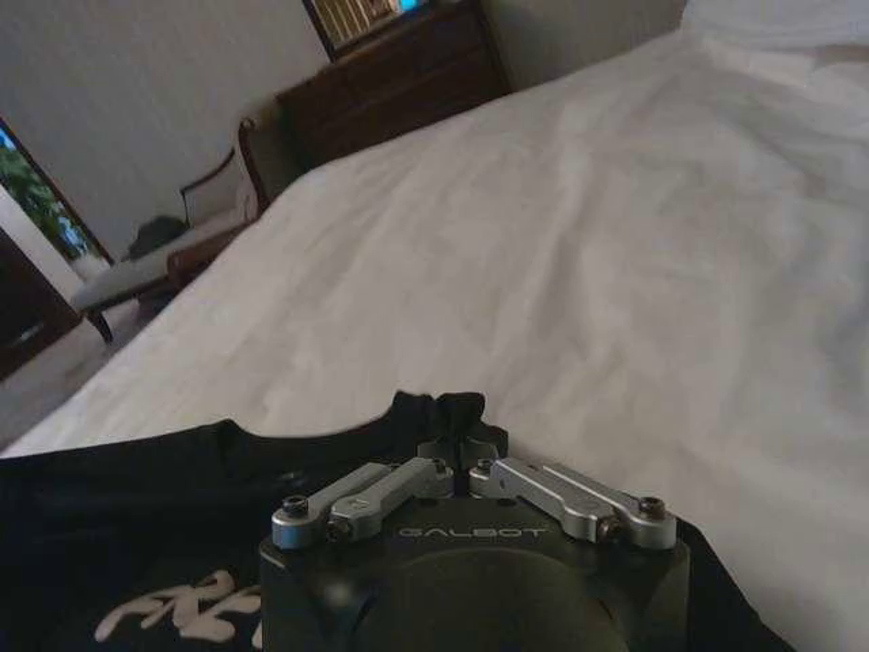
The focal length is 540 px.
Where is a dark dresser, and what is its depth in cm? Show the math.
Location: (429, 68)
Endpoints: (288, 118), (492, 40)
Size in pixels = √((492 - 288)² + (118 - 40)²) = 218 px
True size ≈ 112.0 cm
Distance from the camera = focal length × true size / size in pixels = 540 × 112.0 / 218 = 277.4 cm
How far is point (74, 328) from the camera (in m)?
4.496
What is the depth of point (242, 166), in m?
2.801
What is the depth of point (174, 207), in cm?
374.5
